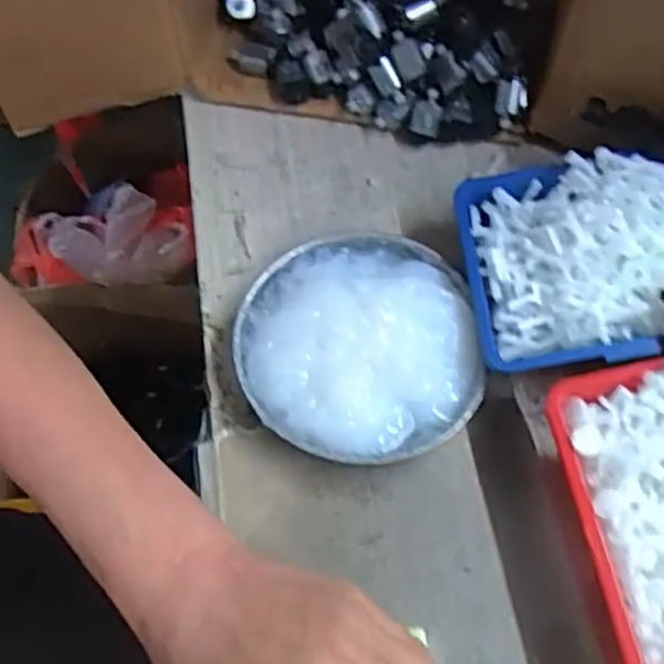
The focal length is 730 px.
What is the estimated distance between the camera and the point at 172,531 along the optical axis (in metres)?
0.29

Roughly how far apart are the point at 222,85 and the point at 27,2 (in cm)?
13.0

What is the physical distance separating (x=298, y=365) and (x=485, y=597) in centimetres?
15.0

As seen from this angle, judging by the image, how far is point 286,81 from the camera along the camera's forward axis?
500mm

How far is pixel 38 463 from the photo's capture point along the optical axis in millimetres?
299

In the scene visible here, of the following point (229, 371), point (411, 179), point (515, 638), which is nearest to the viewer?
point (515, 638)

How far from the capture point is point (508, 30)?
1.514 ft

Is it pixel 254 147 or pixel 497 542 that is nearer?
pixel 497 542

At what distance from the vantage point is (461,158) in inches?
19.25

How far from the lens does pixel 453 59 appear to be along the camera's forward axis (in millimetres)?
464

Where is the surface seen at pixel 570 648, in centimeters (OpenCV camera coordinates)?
(11.7, 15.4, 34.8)

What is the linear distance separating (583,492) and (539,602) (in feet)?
0.24

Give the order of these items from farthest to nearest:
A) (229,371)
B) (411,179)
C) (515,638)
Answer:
(411,179) > (229,371) > (515,638)

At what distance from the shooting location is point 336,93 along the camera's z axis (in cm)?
49.1

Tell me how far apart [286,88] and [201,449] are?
25.3 centimetres

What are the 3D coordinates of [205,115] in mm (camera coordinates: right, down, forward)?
(-85, -148, 511)

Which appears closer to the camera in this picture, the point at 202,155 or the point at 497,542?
the point at 497,542

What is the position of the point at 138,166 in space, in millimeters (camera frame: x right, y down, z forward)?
(-264, -227, 1032)

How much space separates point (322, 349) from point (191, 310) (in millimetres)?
441

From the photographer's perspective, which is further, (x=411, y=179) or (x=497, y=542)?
(x=411, y=179)

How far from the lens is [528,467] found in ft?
1.30

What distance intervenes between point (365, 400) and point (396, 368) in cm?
2.5

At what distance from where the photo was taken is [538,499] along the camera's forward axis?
38.9 centimetres
